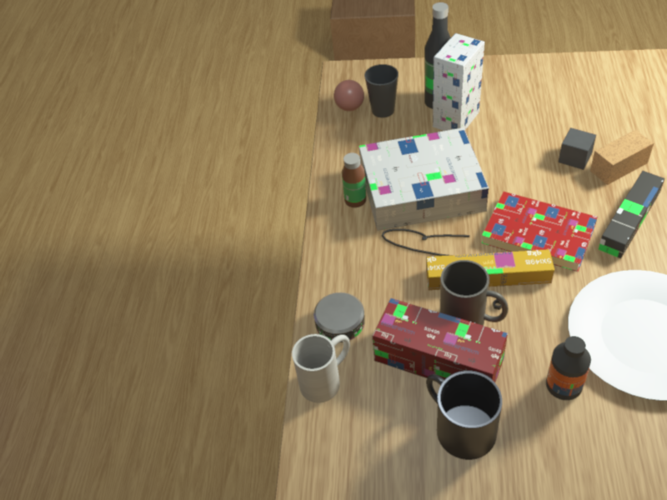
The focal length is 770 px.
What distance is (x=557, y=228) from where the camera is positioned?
1.384 m

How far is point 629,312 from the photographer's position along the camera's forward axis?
1.279 metres

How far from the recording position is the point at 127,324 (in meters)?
2.425

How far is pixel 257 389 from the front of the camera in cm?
223.4

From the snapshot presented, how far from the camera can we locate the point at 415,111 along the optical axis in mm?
1661

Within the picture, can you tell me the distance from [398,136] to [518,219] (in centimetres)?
34.2

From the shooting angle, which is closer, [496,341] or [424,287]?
[496,341]

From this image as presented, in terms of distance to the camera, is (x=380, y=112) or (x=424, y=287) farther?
(x=380, y=112)

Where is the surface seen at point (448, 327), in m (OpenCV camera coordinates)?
(0.179, 0.122, 1.204)

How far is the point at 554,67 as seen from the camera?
171.6cm

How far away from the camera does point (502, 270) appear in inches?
51.75

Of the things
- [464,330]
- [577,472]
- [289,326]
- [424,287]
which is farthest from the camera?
[289,326]

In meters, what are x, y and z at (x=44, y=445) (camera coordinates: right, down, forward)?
(-0.814, 0.551, 2.175)

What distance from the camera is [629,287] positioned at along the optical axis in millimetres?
1303

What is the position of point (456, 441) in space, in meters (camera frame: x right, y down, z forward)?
(0.176, 0.274, 1.105)

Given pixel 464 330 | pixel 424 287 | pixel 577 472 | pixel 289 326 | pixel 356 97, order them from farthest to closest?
pixel 289 326 > pixel 356 97 > pixel 424 287 > pixel 464 330 > pixel 577 472

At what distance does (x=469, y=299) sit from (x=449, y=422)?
209 mm

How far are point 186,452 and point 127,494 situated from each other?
0.185 metres

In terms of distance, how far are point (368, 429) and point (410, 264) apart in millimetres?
333

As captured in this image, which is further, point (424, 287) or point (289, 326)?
point (289, 326)

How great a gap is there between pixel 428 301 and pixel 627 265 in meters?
0.353

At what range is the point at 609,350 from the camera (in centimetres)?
123.5

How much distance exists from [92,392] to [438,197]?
1354 mm
